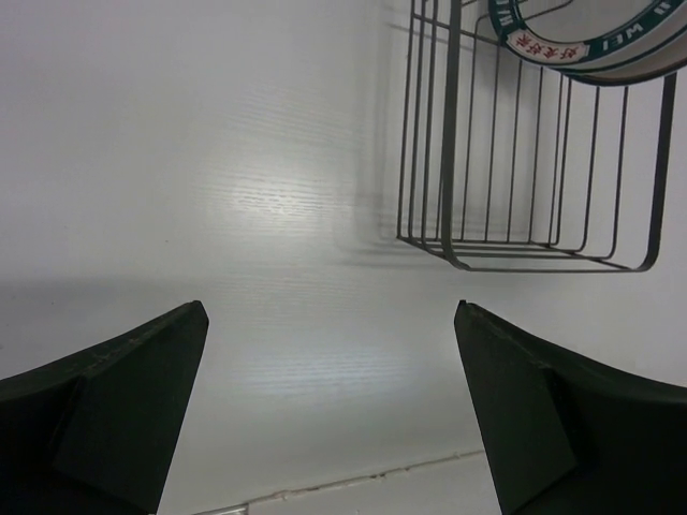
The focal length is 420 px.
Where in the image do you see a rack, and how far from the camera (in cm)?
(515, 172), 44.4cm
